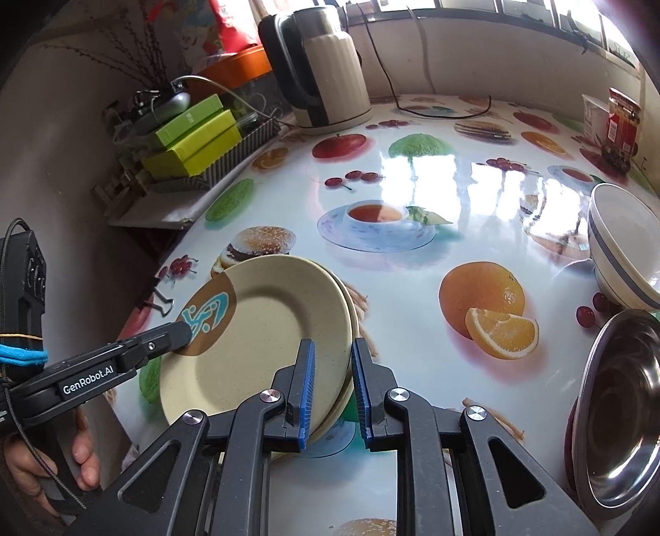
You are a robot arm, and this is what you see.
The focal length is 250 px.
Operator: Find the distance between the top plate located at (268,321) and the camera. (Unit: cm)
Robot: 16.4 cm from the camera.
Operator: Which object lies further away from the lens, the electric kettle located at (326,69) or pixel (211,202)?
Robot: It's pixel (211,202).
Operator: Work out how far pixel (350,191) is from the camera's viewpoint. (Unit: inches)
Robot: Close to 10.3 in.
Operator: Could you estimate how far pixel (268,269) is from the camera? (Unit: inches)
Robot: Its depth is about 7.0 in.
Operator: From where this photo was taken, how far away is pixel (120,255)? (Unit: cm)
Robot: About 77.6 cm from the camera.
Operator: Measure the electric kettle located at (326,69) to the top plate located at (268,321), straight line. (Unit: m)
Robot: Estimated: 0.379 m.
